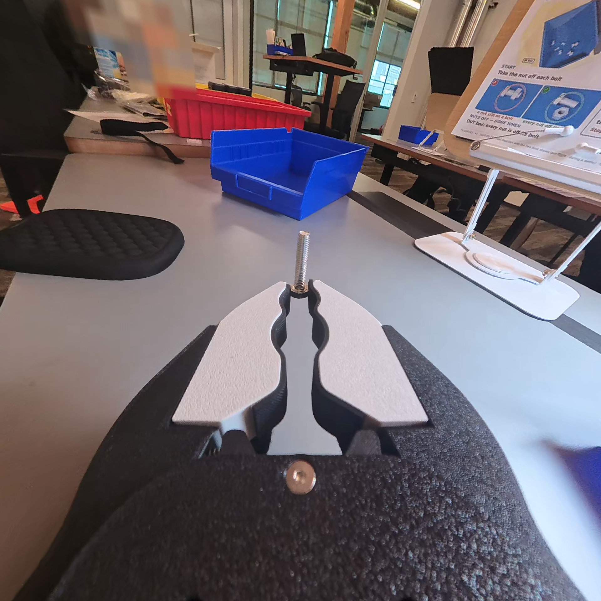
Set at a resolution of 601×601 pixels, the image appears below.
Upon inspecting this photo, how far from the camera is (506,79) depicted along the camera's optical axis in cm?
33.8

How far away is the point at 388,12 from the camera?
14.705 ft

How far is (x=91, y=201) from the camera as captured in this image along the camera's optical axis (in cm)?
39.7

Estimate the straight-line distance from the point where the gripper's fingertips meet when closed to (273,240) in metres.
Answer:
0.26

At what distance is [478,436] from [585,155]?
41.2 centimetres

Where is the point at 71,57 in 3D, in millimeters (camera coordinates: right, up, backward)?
(-1116, 1184, -1227)

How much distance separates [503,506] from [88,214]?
44.4 cm

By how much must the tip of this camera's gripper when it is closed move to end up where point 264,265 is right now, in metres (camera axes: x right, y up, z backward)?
(-0.048, 0.038, -0.190)

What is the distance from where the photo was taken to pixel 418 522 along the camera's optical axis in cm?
4.4

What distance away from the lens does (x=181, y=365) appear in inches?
3.10

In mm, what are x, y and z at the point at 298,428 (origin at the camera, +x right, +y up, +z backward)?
(-2, -92, -181)

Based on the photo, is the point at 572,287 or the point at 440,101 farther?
the point at 440,101

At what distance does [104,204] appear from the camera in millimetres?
396

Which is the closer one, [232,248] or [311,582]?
[311,582]

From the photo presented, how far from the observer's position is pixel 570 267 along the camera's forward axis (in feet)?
7.27

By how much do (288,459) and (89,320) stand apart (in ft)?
0.83

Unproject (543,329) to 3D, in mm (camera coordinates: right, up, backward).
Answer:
(308, -36, -319)

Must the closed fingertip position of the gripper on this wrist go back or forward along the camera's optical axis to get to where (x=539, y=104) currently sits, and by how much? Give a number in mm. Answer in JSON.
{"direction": "forward", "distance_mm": 171}

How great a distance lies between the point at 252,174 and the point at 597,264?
197.4 cm

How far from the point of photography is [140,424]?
2.47 inches

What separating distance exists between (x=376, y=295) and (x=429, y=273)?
0.405 feet

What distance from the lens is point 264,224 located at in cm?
42.7

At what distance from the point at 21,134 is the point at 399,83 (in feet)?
17.40

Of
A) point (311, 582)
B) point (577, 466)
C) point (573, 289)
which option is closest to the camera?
point (311, 582)

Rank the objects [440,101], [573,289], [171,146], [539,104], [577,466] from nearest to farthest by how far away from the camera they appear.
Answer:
[577,466] → [539,104] → [573,289] → [171,146] → [440,101]

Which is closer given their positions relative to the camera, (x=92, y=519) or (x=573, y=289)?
(x=92, y=519)

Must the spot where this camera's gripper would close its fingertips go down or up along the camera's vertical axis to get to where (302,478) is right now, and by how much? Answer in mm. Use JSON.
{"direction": "down", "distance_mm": 45}
